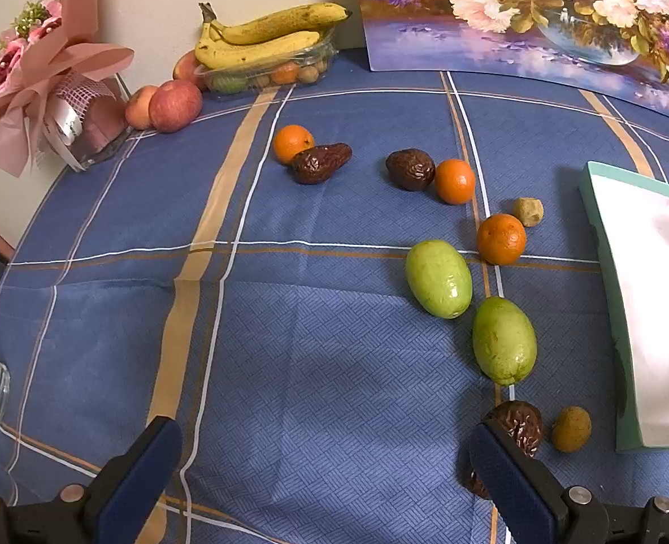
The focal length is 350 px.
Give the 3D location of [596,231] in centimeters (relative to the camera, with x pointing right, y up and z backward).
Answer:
(20.4, 3.9, -21.4)

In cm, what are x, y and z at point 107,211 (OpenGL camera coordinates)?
(-27.2, 8.2, -35.3)

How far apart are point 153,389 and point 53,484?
0.488 feet

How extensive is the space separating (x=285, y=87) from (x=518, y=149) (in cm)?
30.0

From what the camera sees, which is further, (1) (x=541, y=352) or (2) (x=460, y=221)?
(2) (x=460, y=221)

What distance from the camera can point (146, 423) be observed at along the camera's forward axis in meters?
0.206

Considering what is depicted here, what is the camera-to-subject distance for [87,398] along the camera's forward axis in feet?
0.738

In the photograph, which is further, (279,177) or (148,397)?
(279,177)

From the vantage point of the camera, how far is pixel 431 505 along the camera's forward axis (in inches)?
6.08

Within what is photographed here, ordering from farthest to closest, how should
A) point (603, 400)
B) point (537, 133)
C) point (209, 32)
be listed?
point (209, 32) → point (537, 133) → point (603, 400)

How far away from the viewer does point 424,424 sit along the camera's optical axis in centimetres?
18.1

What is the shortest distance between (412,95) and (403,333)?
0.284 meters

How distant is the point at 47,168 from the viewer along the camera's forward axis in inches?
17.50

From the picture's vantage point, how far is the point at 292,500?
0.168 metres

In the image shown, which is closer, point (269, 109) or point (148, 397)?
point (148, 397)

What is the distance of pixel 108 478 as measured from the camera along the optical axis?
0.197 ft

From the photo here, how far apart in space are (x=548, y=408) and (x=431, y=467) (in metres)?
0.082

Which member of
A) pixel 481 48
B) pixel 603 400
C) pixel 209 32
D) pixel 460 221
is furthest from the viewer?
pixel 209 32

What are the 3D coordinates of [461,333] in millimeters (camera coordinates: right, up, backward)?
(81, -37, -207)

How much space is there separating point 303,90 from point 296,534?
45.4cm

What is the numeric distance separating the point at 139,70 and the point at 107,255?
0.412 meters

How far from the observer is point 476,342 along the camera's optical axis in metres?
0.183

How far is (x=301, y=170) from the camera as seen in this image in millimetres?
282
